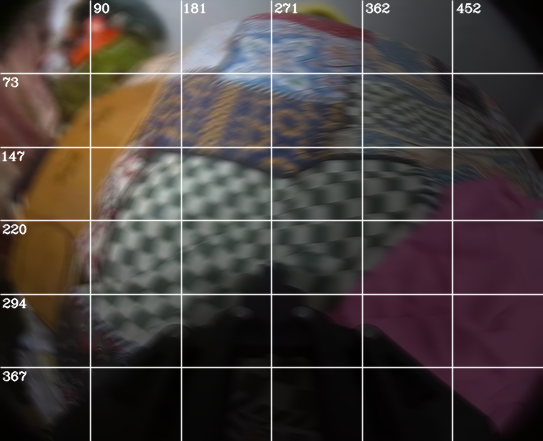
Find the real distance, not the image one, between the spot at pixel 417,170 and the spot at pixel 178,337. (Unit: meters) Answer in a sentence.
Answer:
My estimate is 0.184 metres.
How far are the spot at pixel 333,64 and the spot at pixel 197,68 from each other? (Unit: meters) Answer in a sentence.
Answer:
That's roughly 0.196 metres.
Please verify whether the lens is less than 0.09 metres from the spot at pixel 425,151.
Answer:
no
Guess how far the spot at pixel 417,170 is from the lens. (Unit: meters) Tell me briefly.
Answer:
Close to 0.133 metres.
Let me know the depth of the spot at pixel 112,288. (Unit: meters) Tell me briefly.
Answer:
Depth: 0.112 metres.
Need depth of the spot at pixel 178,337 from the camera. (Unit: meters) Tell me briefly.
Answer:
0.060 metres, roughly.
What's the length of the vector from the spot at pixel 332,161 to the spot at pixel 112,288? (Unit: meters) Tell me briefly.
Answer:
Looks like 0.204 metres.
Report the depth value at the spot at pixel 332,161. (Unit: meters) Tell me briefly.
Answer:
Depth: 0.169 metres.
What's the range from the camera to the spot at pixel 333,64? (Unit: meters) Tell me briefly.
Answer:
About 0.226 metres.
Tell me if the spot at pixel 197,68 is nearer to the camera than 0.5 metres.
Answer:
yes
